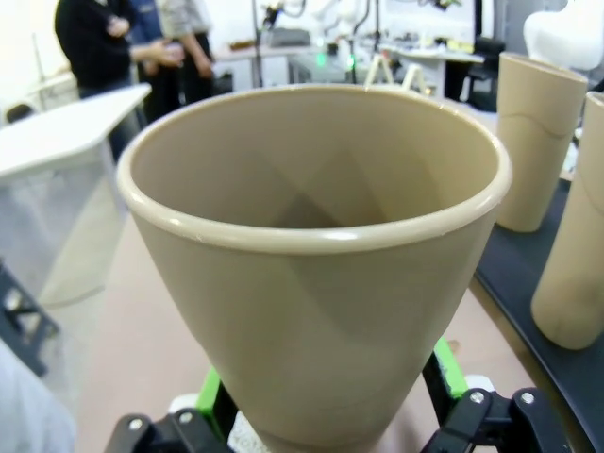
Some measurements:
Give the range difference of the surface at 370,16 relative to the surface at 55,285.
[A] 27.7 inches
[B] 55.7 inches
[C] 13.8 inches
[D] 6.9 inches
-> [A]
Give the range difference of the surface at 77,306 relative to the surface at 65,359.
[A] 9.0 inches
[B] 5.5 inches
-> [A]
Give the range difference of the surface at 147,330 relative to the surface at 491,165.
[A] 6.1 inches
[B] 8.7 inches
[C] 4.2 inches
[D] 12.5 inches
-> [A]
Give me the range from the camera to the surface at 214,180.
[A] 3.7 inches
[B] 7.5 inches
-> [A]
